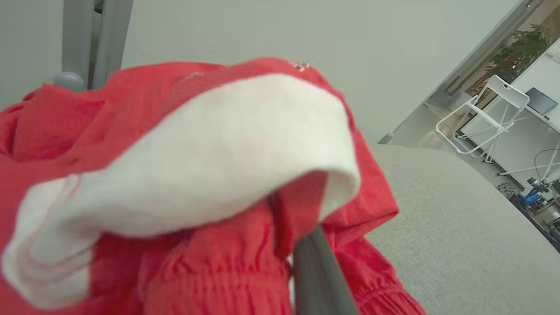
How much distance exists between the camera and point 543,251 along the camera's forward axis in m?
0.471

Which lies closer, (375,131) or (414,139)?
(375,131)

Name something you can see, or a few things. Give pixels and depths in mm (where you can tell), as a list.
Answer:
- white folding chair (490, 110)
- seat (458, 240): 306 mm
- clothing (188, 147)

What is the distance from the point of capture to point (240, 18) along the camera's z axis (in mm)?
466

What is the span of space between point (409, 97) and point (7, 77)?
1.010 meters

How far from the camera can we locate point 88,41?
1.256ft

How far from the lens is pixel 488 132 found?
2723 millimetres

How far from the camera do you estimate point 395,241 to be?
23.5 centimetres

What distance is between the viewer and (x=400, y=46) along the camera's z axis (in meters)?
0.694

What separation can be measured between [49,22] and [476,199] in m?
0.759

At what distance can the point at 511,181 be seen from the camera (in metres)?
2.624

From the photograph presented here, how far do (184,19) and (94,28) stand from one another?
13.3 cm

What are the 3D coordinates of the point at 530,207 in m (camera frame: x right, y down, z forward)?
(1.654, 0.328, 1.637)

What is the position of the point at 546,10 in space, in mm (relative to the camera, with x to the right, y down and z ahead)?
(3166, -1754, 3016)

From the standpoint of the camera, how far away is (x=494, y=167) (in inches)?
108.49

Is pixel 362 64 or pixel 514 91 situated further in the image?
pixel 514 91

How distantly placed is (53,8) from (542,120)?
11.500ft

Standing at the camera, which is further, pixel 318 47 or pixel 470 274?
pixel 318 47
